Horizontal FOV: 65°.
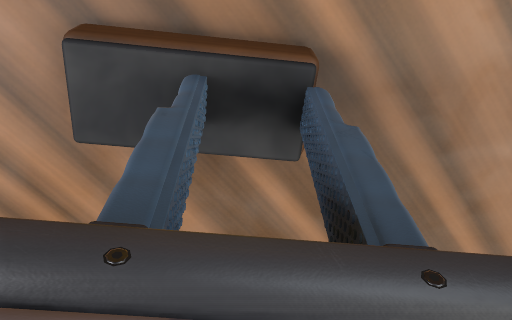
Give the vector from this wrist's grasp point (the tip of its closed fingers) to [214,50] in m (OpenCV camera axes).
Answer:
(-0.020, -0.026, -0.006)

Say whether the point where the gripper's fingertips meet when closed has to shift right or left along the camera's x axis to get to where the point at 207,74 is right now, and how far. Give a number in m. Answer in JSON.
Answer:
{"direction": "left", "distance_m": 0.023}

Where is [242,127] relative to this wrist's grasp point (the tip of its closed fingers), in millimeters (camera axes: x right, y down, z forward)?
(-7, 12, 7)

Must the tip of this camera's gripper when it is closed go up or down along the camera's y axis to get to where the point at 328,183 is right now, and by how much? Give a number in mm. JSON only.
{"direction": "down", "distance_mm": 37}

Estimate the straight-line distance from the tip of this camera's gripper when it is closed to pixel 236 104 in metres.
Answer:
0.009

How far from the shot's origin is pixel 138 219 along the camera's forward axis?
0.10m

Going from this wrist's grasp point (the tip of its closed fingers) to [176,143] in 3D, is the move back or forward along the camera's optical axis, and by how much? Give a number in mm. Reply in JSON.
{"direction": "back", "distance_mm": 73}

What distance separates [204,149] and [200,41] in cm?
5.6

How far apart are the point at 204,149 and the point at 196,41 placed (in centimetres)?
5.6

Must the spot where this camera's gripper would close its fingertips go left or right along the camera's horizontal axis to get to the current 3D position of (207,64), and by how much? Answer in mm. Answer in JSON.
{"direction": "left", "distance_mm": 23}

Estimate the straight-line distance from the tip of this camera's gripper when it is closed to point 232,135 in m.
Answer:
0.02

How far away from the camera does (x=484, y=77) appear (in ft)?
0.78

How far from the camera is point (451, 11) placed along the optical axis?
21.8cm

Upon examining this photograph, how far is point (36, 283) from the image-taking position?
0.07 m

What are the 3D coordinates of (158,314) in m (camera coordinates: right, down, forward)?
(-0.015, 0.025, 0.064)

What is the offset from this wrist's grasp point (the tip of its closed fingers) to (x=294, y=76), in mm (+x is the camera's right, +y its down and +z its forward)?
(20, -12, -7)

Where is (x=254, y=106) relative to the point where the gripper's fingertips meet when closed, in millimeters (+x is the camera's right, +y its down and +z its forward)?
(0, 1, 1)

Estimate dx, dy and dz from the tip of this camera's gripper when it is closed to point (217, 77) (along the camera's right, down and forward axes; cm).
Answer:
(-1.9, -1.2, -0.7)

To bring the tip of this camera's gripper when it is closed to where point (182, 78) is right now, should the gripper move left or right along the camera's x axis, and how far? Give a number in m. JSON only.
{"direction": "left", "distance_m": 0.036}

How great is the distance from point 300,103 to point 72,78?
114 millimetres
